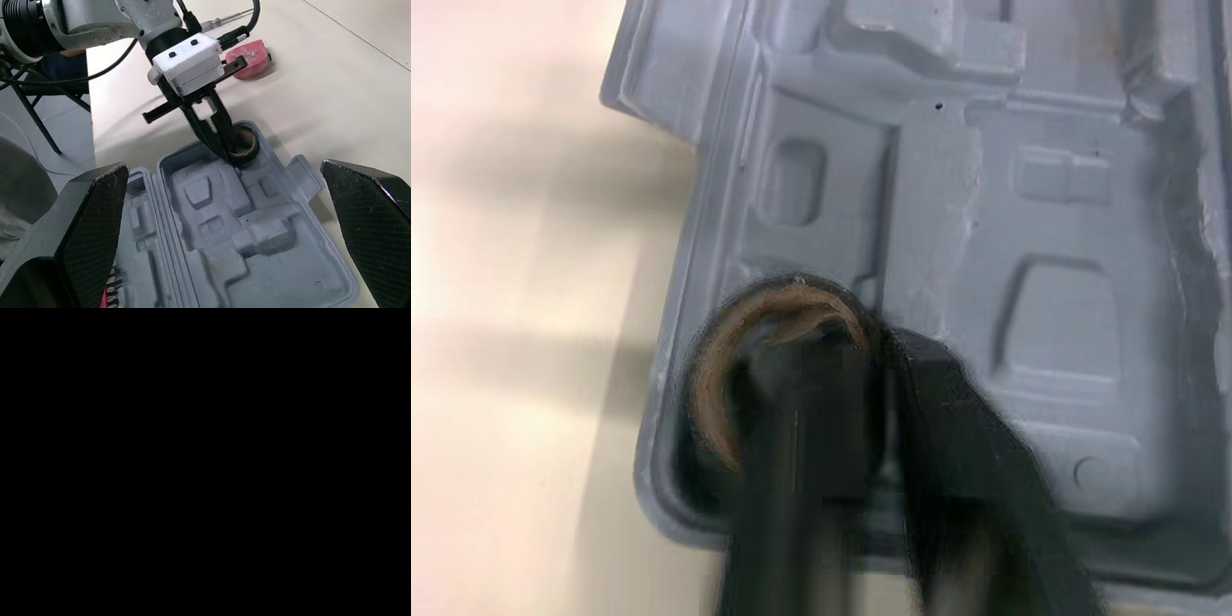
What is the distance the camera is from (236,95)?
1.252 ft

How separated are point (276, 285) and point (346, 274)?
0.053 metres

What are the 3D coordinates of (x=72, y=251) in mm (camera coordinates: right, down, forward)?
(-29, 21, 61)

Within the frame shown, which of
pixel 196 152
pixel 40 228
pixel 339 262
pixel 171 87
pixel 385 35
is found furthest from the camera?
pixel 385 35

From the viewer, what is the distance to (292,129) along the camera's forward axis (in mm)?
326

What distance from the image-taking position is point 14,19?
0.259 m

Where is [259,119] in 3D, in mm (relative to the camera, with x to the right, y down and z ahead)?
(65, -41, 345)

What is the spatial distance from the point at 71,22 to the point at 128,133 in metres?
0.169

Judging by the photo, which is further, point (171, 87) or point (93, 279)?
point (171, 87)

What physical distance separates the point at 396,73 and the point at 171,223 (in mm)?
312

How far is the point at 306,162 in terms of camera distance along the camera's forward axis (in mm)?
260

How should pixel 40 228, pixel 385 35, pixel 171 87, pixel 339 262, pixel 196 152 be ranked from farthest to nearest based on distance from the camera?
pixel 385 35 → pixel 196 152 → pixel 171 87 → pixel 339 262 → pixel 40 228

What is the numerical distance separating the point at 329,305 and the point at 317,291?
0.015m

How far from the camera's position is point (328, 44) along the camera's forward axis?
15.56 inches

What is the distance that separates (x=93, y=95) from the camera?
47.8 cm

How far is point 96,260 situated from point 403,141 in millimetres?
309

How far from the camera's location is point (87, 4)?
0.252 meters

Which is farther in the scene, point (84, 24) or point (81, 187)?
point (84, 24)

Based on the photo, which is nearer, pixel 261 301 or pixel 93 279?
pixel 93 279

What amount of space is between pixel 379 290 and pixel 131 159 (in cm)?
32.5

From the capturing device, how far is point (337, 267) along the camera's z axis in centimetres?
22.1

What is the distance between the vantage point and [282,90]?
1.200ft

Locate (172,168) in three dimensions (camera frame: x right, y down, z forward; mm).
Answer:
(-38, 16, 326)
